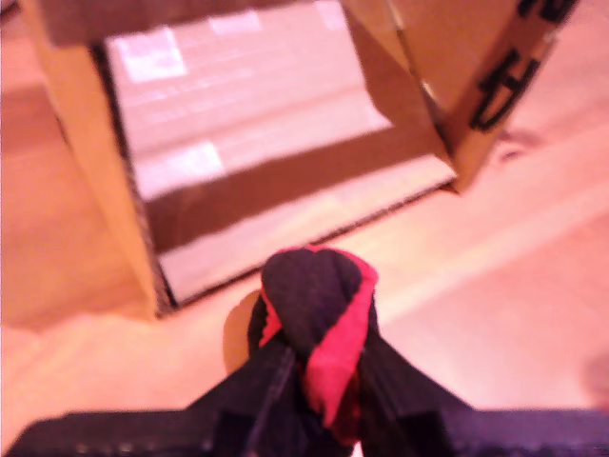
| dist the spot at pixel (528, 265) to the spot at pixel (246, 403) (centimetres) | 14.8 |
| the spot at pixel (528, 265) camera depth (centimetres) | 18.2 |
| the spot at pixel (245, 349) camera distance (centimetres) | 14.6 |
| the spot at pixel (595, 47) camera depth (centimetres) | 31.5 |
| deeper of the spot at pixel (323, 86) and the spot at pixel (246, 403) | spot at pixel (323, 86) |
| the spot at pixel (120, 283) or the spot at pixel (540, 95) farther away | spot at pixel (540, 95) |
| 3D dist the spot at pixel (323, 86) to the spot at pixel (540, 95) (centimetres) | 16.2 |
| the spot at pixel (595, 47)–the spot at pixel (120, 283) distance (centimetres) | 35.6 |
